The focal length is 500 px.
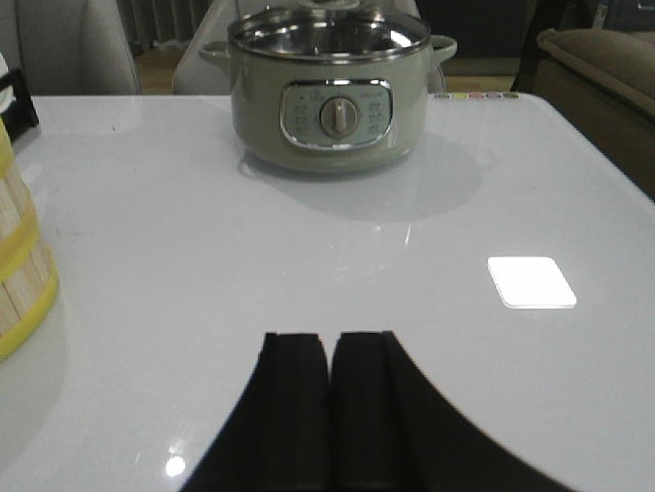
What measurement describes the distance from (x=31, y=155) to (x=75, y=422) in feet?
1.464

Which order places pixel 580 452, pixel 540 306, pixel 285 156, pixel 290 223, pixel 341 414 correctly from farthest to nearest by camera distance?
pixel 285 156 > pixel 290 223 > pixel 540 306 > pixel 580 452 > pixel 341 414

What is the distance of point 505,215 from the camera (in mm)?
536

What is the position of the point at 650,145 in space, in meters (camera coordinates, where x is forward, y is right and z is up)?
(1.101, 0.706, 0.193)

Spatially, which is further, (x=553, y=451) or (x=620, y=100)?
(x=620, y=100)

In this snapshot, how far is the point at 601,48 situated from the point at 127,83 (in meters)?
1.167

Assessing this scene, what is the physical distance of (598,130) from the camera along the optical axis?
1.274 metres

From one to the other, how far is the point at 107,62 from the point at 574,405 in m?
0.836

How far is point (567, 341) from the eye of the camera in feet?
1.268

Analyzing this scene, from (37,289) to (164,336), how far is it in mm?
108

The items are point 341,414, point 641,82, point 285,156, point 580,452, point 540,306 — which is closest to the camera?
point 341,414

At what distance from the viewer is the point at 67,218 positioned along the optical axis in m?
0.530

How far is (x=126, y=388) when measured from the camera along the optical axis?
35.0 centimetres

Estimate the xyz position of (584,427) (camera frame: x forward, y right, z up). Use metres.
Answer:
(0.326, 0.167, -0.124)

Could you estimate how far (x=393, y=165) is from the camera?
2.069 feet

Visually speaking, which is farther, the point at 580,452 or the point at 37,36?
the point at 37,36

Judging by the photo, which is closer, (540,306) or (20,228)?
(20,228)

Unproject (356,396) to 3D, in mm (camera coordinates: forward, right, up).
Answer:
(95, 6, -30)

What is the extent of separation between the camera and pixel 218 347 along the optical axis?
1.248 feet

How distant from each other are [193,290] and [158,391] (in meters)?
0.104

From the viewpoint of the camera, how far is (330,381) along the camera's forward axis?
0.334 feet

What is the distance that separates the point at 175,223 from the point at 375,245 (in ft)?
0.678

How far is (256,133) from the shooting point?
579 mm
